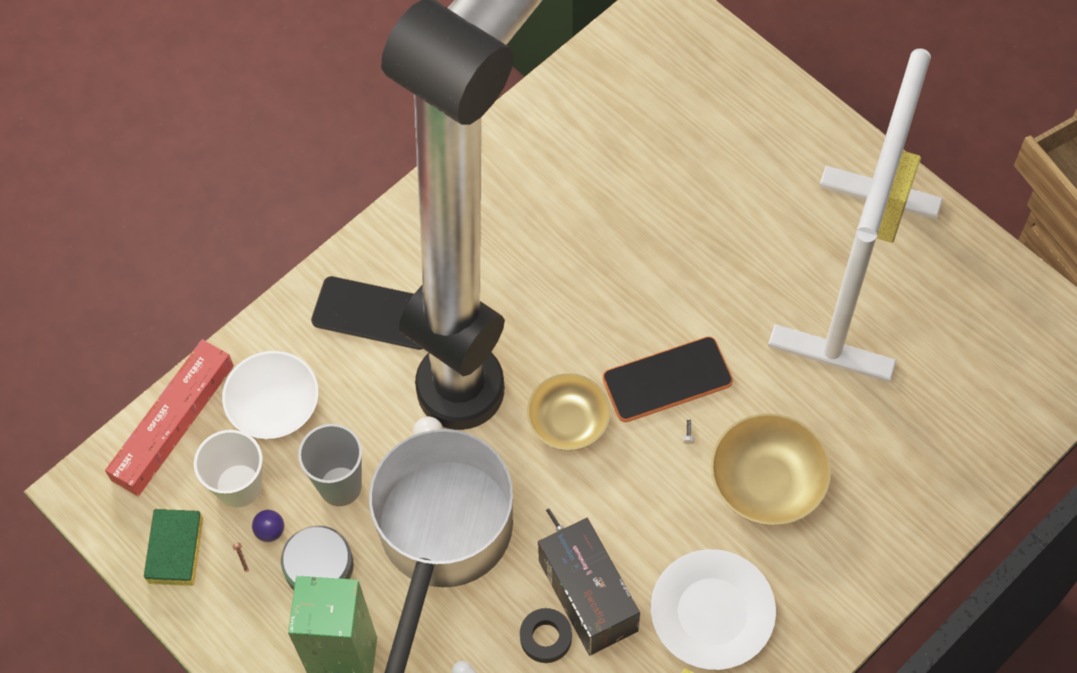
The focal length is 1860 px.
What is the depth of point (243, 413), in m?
2.341
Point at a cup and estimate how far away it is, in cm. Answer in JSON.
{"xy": [333, 463], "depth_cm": 229.8}
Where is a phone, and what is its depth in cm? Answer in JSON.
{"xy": [667, 378], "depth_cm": 235.2}
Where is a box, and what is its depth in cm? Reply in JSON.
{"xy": [588, 586], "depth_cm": 216.3}
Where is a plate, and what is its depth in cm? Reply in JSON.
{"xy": [713, 609], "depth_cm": 222.3}
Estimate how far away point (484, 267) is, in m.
2.435
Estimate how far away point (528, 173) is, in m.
2.496
